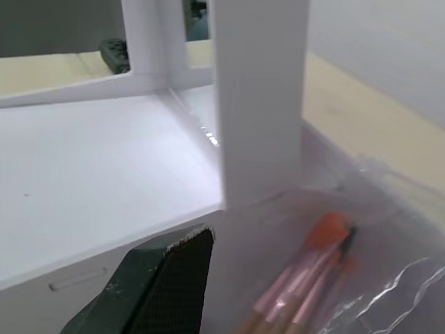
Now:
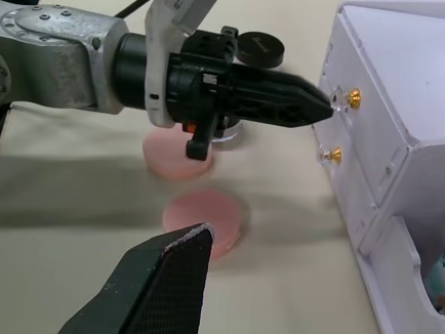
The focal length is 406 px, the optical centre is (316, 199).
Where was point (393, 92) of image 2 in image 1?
out of view
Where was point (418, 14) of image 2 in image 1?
[74, 101]
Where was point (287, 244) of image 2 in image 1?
out of view
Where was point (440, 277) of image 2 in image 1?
out of view
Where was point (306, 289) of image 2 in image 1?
out of view
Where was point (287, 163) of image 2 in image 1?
out of view
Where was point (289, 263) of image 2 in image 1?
out of view
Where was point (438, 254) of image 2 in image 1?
out of view
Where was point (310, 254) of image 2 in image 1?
out of view
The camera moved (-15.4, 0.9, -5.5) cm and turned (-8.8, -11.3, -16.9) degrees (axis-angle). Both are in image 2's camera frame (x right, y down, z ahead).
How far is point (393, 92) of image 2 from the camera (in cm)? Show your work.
Match in image 1: out of view, so can't triangulate
Estimated depth: about 23.7 cm
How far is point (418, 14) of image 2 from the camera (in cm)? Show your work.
Match in image 1: (74, 101)
Lens distortion: small
With the camera's turn undone = (74, 101) rotated by (8.8, 11.3, 16.9) degrees = (206, -10)
Disparity in x = 206 - 418 = -212 px
Pixels from centre = 206 - 316 = -110 px
Depth = (focal length * move right - pixels from centre * move ahead) / disparity = (406 * (-15.4) - (-110) * (-5.5)) / (-212) = (-6252.4 - 605) / (-212) = -6857.4 / (-212) = 32.3 cm
